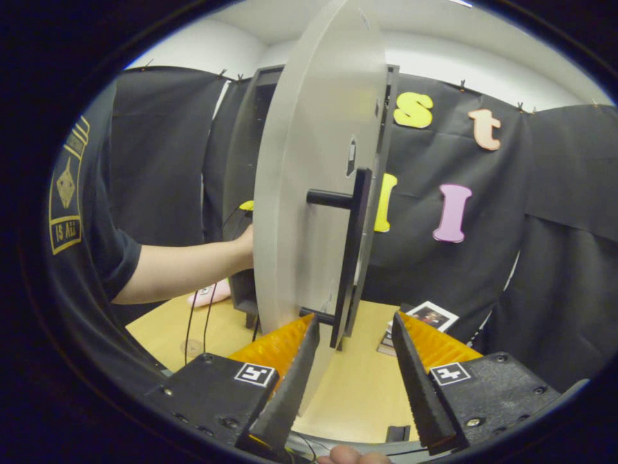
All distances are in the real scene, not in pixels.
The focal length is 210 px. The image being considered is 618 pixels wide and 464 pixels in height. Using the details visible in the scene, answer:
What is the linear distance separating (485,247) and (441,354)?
101.3 centimetres

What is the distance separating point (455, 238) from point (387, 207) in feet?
1.200

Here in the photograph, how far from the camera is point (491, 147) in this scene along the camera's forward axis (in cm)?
64.0

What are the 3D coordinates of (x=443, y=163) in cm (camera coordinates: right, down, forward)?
(60.0, -37.1, 75.8)

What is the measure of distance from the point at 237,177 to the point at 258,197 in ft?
1.160

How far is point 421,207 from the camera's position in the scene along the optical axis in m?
0.818

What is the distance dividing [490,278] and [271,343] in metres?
1.137

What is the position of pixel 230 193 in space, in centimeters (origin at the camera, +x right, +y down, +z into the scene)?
(-17.5, -9.4, 42.9)

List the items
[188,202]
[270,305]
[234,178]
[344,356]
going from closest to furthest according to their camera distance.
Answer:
[270,305]
[234,178]
[344,356]
[188,202]

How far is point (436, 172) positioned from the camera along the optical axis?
0.778m

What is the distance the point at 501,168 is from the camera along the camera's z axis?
63.2 cm

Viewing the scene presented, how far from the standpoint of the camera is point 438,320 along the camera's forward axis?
54.0cm

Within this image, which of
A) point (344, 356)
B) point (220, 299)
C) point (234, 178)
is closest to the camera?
point (234, 178)

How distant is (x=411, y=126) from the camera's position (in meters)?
0.788

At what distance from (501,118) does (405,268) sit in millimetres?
1103

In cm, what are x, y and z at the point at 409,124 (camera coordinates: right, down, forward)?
(45.2, -59.8, 78.9)

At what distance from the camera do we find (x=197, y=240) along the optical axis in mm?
1015

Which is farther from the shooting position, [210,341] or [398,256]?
[398,256]

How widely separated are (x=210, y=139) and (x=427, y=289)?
1.505 m

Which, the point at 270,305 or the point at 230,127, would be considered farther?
the point at 230,127

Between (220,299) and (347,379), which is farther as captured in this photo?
(220,299)

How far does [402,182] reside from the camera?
83.5 cm

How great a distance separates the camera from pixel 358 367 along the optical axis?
1.631ft
